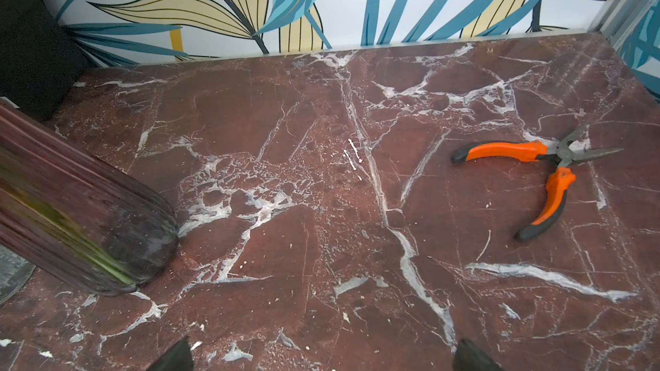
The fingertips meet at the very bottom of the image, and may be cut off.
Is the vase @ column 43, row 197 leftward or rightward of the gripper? I'm going with left.
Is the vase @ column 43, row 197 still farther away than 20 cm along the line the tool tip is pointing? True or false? false
